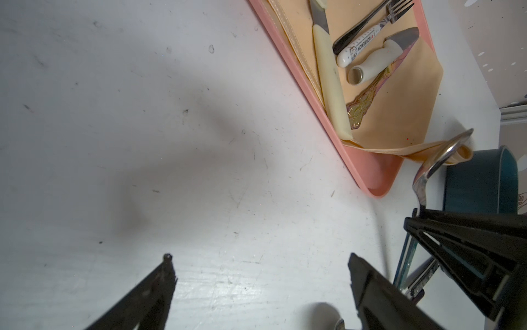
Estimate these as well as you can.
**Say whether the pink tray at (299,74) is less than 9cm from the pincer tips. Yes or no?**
No.

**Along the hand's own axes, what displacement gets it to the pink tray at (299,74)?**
Right 3.3cm / up 7.8cm / forward 11.6cm.

